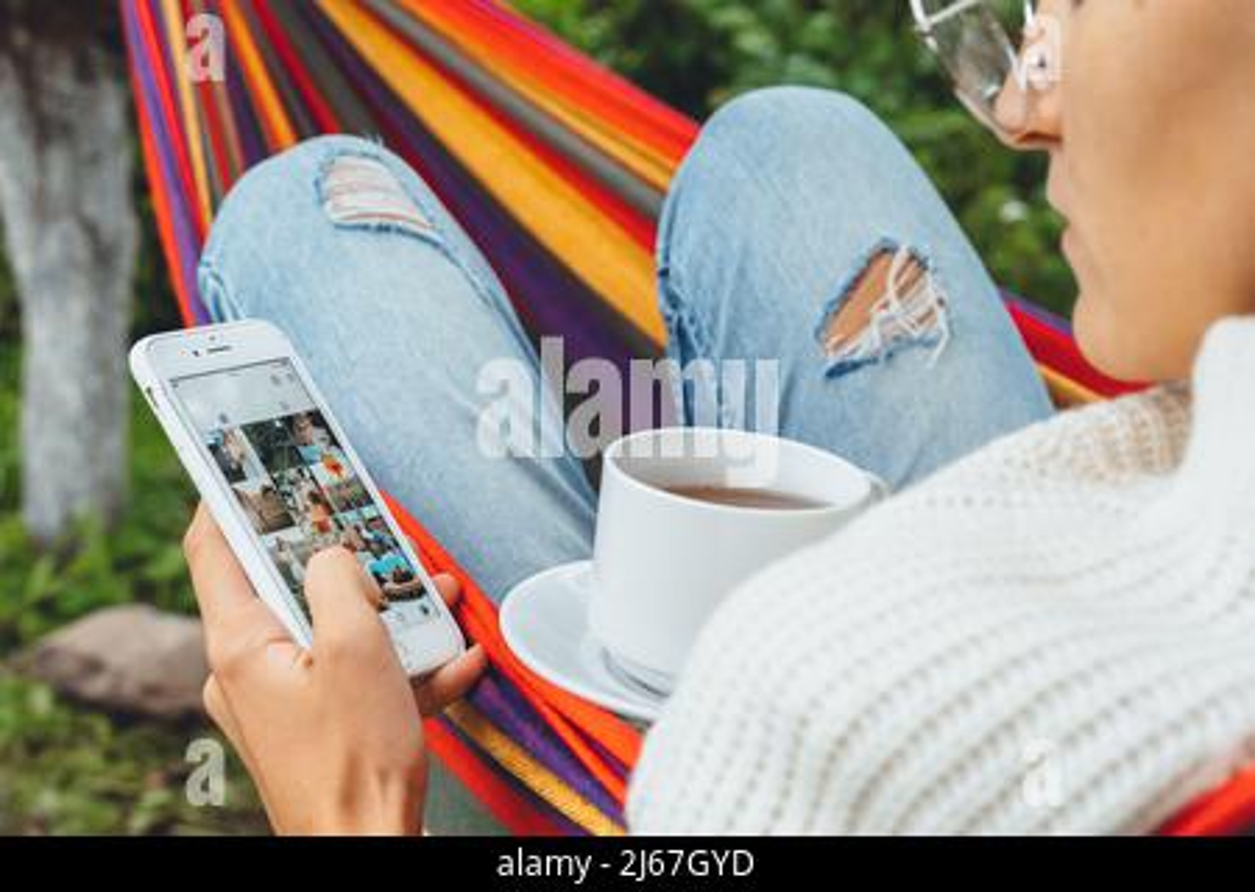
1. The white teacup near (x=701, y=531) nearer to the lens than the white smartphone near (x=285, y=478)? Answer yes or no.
Yes
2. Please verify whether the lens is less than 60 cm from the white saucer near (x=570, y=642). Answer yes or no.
No
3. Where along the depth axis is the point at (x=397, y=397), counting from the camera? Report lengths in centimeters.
92.6 cm
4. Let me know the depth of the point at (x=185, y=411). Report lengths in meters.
0.842 m
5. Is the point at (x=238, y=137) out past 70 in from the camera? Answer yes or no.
No
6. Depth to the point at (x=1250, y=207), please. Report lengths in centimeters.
66.4 cm
